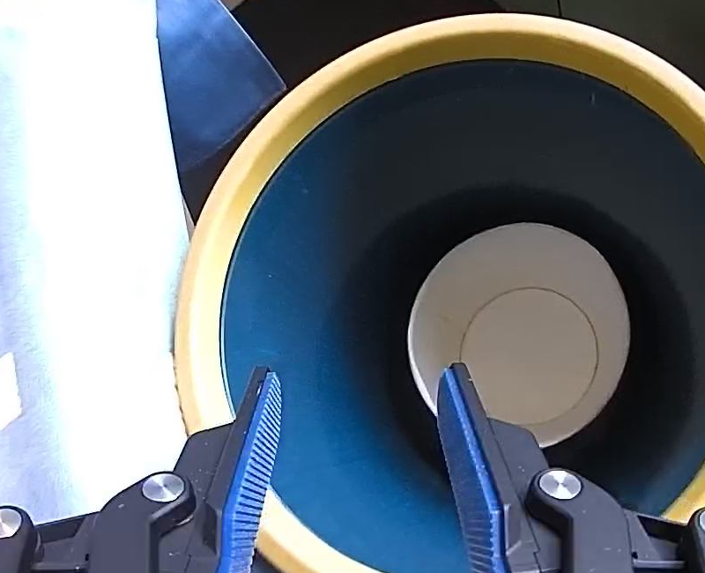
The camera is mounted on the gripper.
Query: Does the surface at [256, 236] appear deeper in the image than the bin near [489, 324]?
Result: no
Query: From the camera, how far is the surface at [529, 3] in m? Tell me briefly.
Result: 0.757 m or so.
Query: Guess how far the surface at [460, 156] is from the lens. Answer in m. Tell me briefly.
Result: I'd say 0.253 m.
Query: camera to the surface at [551, 264] distance pls
Answer in m. Tell me briefly.
Result: It's 0.295 m away.
Query: camera to the surface at [99, 259] distance pls
Answer in m. Tell me briefly.
Result: Approximately 0.210 m.
Query: Tell me the distance from the camera to the surface at [130, 500]. Answer in m. Tell me briefly.
Result: Roughly 0.074 m.
Query: For this image, determine the depth of the surface at [11, 45]. Answer in m. Tell me briefly.
Result: Around 0.252 m.
Query: Estimate, in the real 3D scene, the distance from the bin near [489, 324] to the surface at [11, 45]. Answer in m. Tell me briefly.
Result: ~0.332 m
